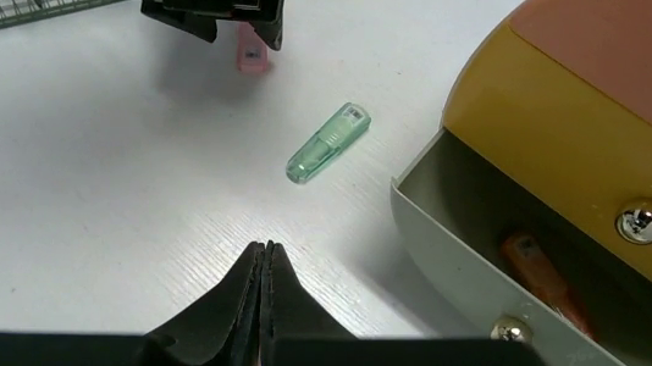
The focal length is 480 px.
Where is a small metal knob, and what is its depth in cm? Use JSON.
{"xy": [642, 222], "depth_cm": 22.4}
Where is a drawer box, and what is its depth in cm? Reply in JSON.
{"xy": [454, 206], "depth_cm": 32.4}
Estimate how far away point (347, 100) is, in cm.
41.6
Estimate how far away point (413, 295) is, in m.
0.346
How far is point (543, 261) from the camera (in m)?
0.320
